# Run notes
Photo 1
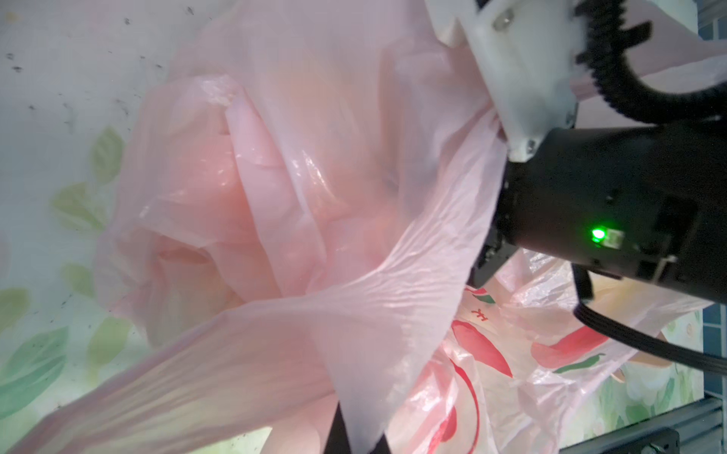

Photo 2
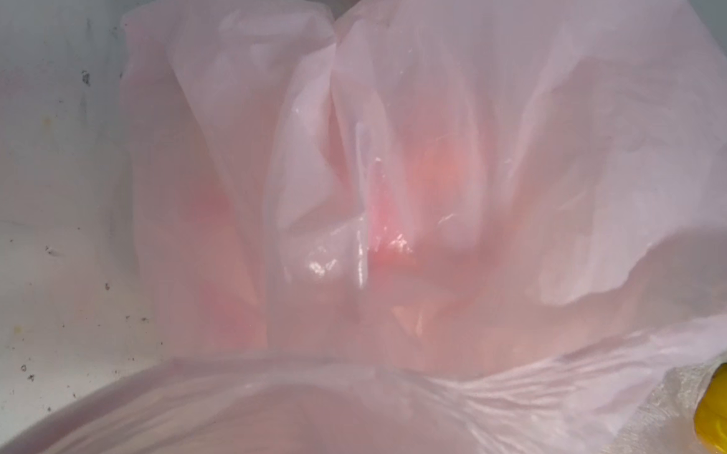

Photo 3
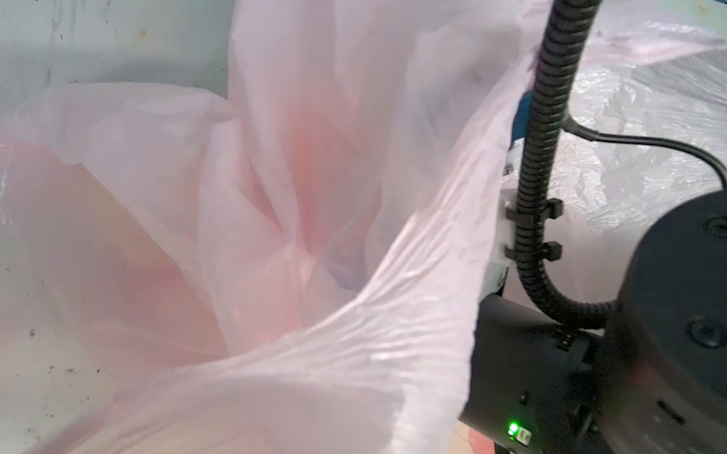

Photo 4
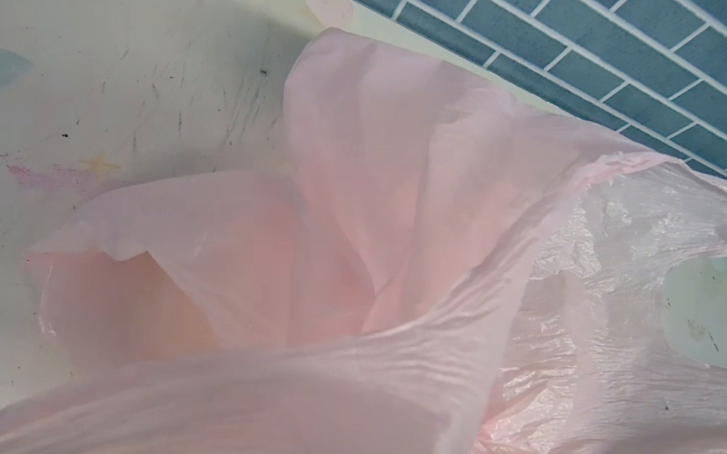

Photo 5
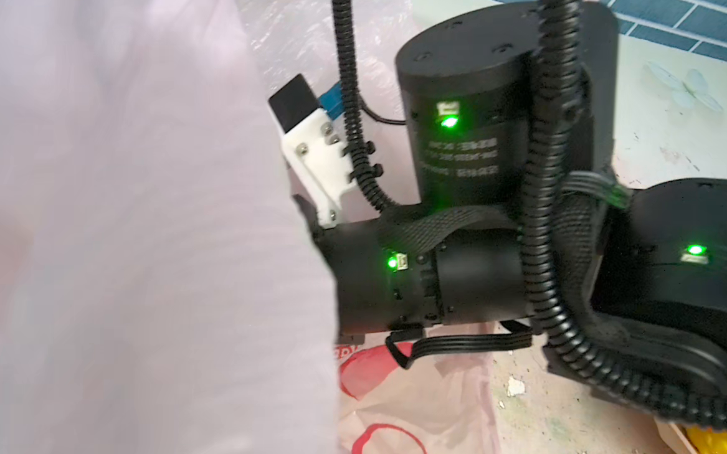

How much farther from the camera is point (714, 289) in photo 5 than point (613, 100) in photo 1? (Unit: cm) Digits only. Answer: 4
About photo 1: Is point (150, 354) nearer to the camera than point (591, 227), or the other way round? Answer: point (591, 227)
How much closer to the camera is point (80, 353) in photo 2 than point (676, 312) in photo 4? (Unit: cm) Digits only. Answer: 27
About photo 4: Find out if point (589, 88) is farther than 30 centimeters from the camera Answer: yes
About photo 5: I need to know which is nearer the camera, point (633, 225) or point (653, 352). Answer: point (653, 352)
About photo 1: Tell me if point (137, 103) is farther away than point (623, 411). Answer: no
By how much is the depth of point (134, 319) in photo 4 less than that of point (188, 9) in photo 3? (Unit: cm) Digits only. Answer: 8
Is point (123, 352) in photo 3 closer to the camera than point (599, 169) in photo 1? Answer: no
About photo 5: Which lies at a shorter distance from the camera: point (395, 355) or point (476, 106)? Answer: point (476, 106)
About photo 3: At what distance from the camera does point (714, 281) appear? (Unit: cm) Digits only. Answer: 8
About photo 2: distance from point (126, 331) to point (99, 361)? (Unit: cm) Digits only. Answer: 2
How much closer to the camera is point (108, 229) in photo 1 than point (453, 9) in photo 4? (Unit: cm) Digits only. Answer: 33
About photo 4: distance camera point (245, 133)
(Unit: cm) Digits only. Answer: 33
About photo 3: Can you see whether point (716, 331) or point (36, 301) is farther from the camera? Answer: point (36, 301)
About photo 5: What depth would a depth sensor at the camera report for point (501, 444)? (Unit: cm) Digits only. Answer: 28
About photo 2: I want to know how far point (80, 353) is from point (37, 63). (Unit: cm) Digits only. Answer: 17
